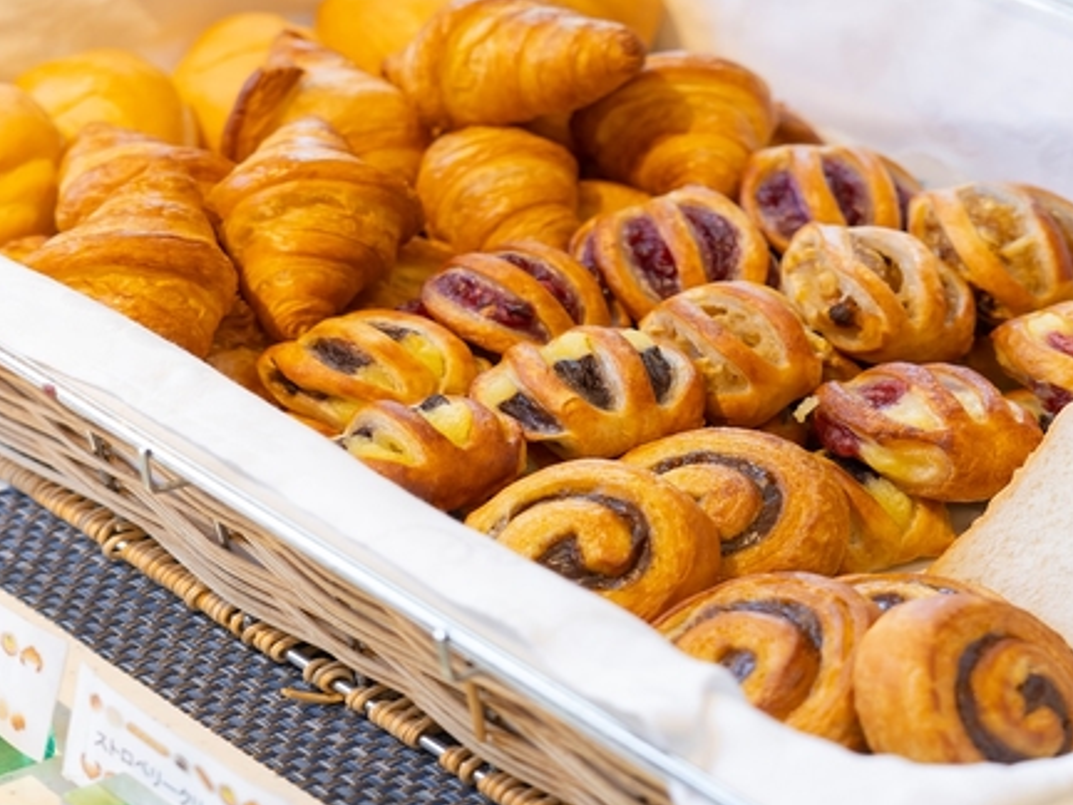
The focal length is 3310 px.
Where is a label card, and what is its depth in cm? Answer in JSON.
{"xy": [187, 786], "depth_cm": 96.0}
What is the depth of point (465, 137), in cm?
125.9
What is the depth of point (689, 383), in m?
1.10
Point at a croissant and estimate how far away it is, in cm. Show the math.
Location: (510, 63)
Endpoints: (386, 70), (647, 50)
Apparent size = √((647 − 386)² + (70 − 50)²) = 262 px
Actual size ≈ 10.0 cm
Depth = focal length × actual size / apparent size = 3310 × 10.0 / 262 = 126.3 cm
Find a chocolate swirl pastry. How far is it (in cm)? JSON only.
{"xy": [972, 684], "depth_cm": 92.4}
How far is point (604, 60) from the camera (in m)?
1.25
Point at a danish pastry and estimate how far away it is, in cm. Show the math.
Location: (607, 532)
Endpoints: (488, 500), (716, 565)
Apparent size = √((716 − 488)² + (565 − 500)²) = 237 px
Actual size ≈ 7.2 cm
Depth = focal length × actual size / apparent size = 3310 × 7.2 / 237 = 100.6 cm
